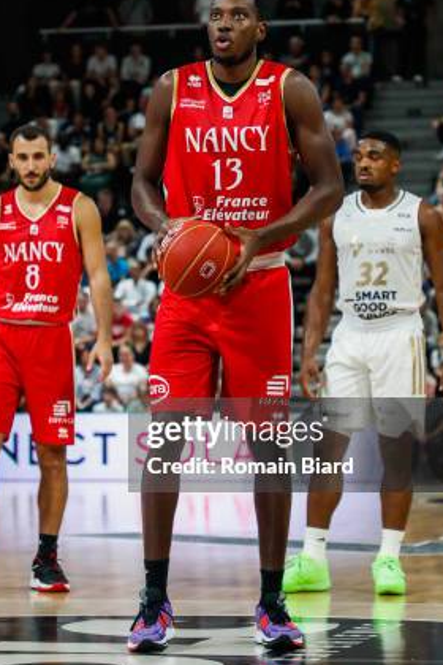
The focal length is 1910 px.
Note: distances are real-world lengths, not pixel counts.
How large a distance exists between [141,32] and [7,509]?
1339cm

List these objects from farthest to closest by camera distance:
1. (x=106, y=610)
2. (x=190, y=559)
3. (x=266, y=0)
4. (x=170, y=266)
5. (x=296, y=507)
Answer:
1. (x=266, y=0)
2. (x=296, y=507)
3. (x=190, y=559)
4. (x=106, y=610)
5. (x=170, y=266)

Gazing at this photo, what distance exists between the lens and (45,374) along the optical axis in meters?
8.68

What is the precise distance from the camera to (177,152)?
648 centimetres

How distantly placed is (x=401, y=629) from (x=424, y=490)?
351 inches

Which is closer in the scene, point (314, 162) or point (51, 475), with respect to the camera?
point (314, 162)

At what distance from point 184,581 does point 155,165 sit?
2.79 meters

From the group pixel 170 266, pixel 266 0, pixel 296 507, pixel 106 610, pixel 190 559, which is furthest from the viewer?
pixel 266 0

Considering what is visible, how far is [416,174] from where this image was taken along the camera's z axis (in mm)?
22577

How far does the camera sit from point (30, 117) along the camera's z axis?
24.3 metres

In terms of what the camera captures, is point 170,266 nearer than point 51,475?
Yes

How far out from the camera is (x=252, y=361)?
646 cm

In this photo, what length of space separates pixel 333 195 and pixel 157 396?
903 mm

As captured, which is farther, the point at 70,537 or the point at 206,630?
the point at 70,537

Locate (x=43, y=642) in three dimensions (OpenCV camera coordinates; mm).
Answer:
(-607, 1054, 6527)

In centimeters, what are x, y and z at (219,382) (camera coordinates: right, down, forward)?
(-1, 17, 651)

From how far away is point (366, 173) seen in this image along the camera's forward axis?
844cm

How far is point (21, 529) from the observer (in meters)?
11.8

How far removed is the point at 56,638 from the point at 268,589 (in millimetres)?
770

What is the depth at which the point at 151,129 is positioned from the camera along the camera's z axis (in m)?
6.54

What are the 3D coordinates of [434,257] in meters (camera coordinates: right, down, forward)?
(0.94, -0.33, 8.46)

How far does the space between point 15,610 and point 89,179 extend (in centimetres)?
1470

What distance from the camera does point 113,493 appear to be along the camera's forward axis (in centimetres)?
1573
